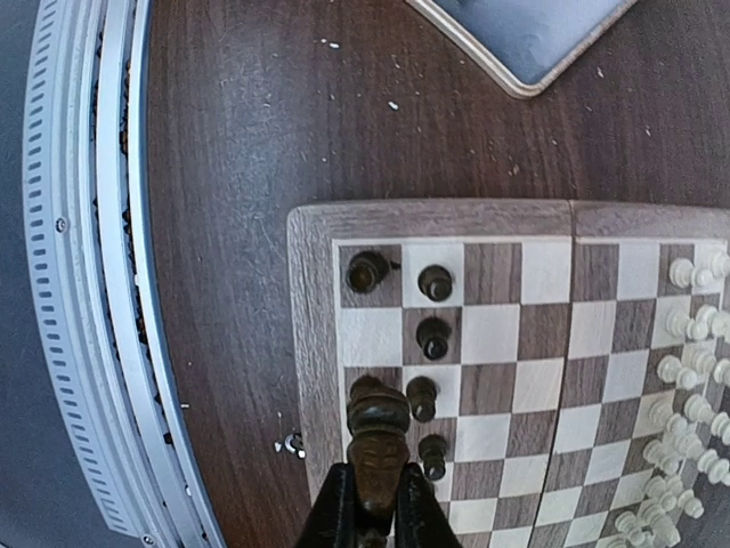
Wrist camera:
The z-distance from the camera to the point at (643, 478) is 194 mm.
Between the point at (643, 478) and the point at (678, 126), the distance is 239 mm.
The point at (460, 493) lies at roughly 200 mm from the camera.
The distance from the point at (370, 175) to the point at (381, 103) is 41 mm.
Looking through the camera, the point at (381, 103) is about 198 mm away.
Measured from the camera, the point at (699, 333) is 175 mm away.
Along the camera's viewing axis, the point at (370, 175) is 204 mm out.
